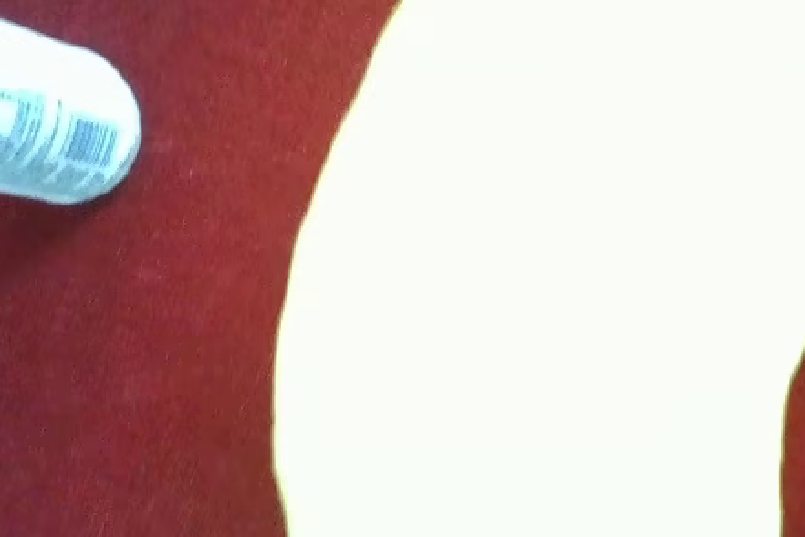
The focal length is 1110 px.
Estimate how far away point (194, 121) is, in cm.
36.4
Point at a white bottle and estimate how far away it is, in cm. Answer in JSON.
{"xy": [53, 119], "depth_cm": 32.3}
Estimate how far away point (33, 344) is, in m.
0.380
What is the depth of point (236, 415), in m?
0.365
